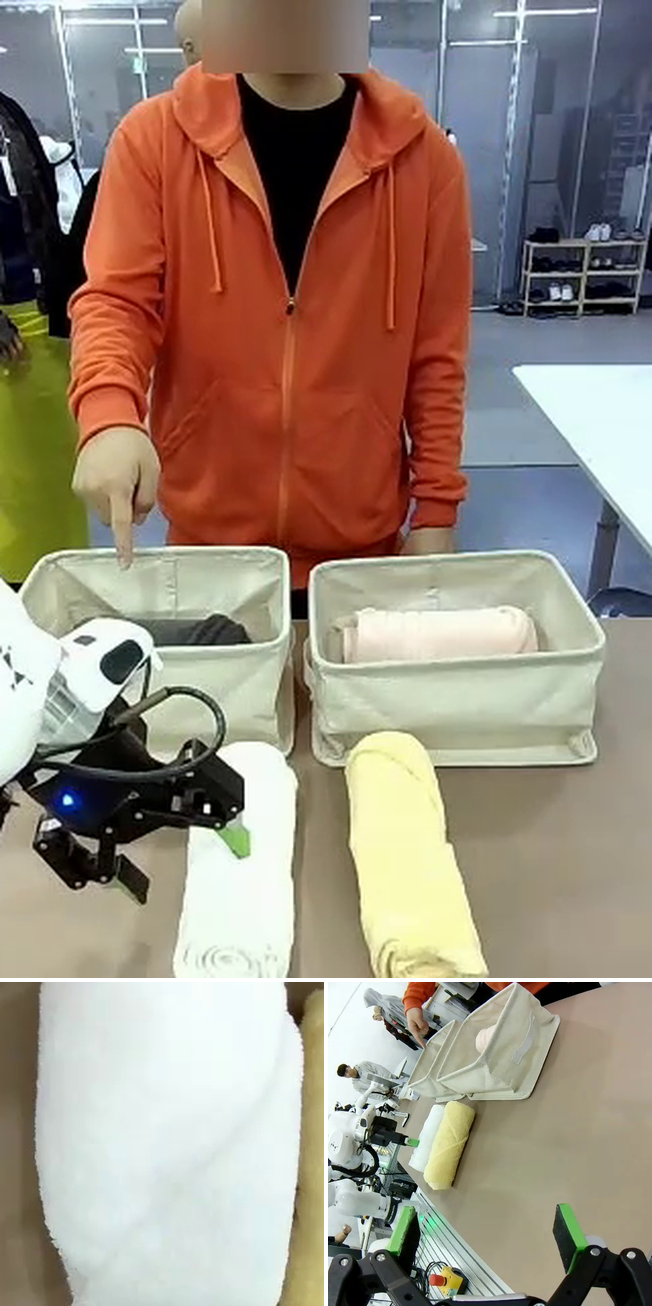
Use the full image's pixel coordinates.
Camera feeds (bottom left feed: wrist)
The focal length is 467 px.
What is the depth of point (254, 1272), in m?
0.138
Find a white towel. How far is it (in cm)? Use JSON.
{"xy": [167, 1193], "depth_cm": 12.7}
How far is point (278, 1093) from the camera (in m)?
0.129
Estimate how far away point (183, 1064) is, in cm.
11.8
